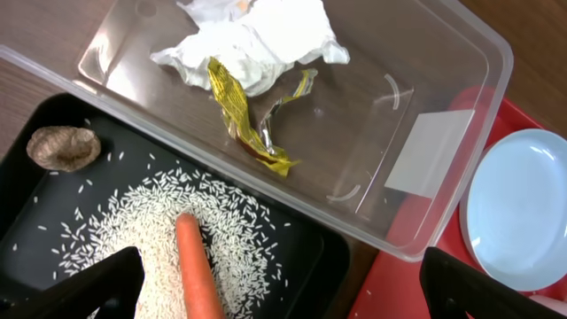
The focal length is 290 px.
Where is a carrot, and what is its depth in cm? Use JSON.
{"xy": [198, 275], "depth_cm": 23.7}
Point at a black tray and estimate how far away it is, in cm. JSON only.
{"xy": [317, 263], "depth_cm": 28.6}
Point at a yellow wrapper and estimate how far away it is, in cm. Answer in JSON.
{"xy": [244, 115], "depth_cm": 22.6}
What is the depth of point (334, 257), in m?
0.281
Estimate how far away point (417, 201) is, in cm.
23.3
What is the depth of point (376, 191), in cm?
30.2
